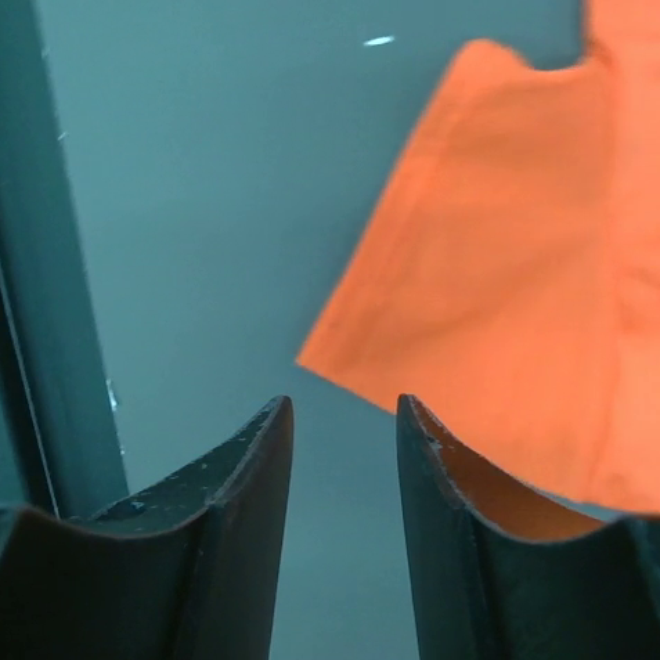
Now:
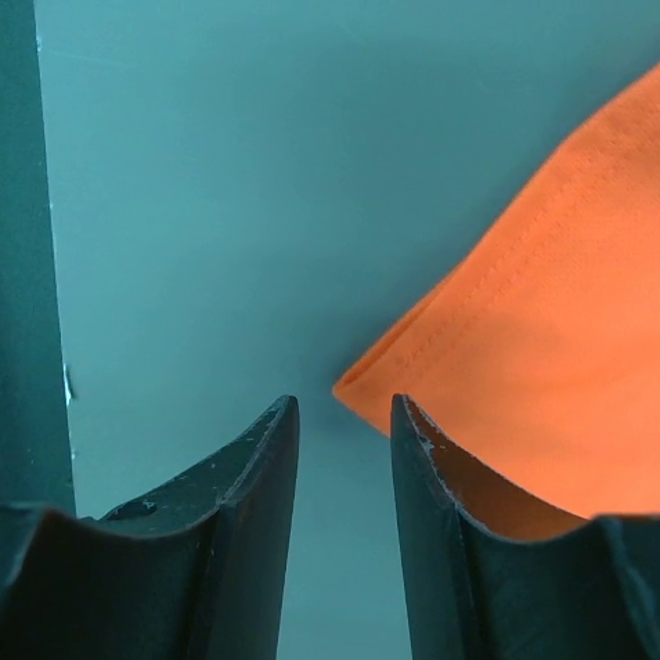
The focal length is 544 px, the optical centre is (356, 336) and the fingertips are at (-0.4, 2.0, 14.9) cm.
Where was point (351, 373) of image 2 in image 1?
[305, 343]
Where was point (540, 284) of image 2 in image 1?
[417, 252]
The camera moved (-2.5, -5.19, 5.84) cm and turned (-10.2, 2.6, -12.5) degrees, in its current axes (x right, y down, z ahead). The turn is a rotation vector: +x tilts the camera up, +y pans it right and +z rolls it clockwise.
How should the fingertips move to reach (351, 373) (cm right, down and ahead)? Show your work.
Match in image 1: (305, 343)
Lens distortion: small
With the camera's turn undone = (305, 343) rotated by (10.2, -2.6, 12.5) degrees = (289, 232)
Disparity in y = 232 - 373 = -141 px
Pixels from centre = 232 - 336 = -104 px
Depth = (focal length × move down - pixels from centre × move ahead) / disparity = (544 × (-5.19) - (-104) × 5.84) / (-141) = (-2823.36 - (-607.36)) / (-141) = -2216 / (-141) = 15.7 cm
Right of the camera = (x - centre x) × depth / focal length = (351 - 356) × 15.7 / 544 = -0.1 cm
Down from the camera = (y - centre y) × depth / focal length = (373 - 336) × 15.7 / 544 = 1.1 cm
Offset = (right, down, depth) - fingertips = (-0.1, 1.1, 15.7) - (-0.4, 2.0, 14.9) = (0.3, -0.9, 0.8) cm
Between the fingers? maybe
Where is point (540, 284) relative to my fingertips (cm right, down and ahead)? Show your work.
Match in image 1: (417, 252)
Lens distortion: small
With the camera's turn undone = (417, 252) rotated by (10.2, -2.6, 12.5) degrees = (422, 164)
Disparity in y = 164 - 284 = -120 px
Pixels from centre = 164 - 336 = -172 px
Depth = (focal length × move down - pixels from centre × move ahead) / disparity = (544 × (-5.19) - (-172) × 5.84) / (-120) = (-2823.36 - (-1004.48)) / (-120) = -1818.88 / (-120) = 15.2 cm
Right of the camera = (x - centre x) × depth / focal length = (540 - 356) × 15.2 / 544 = 5.1 cm
Down from the camera = (y - centre y) × depth / focal length = (284 - 336) × 15.2 / 544 = -1.5 cm
Offset = (right, down, depth) - fingertips = (5.1, -1.5, 15.2) - (-0.4, 2.0, 14.9) = (5.5, -3.5, 0.3) cm
Between the fingers? no
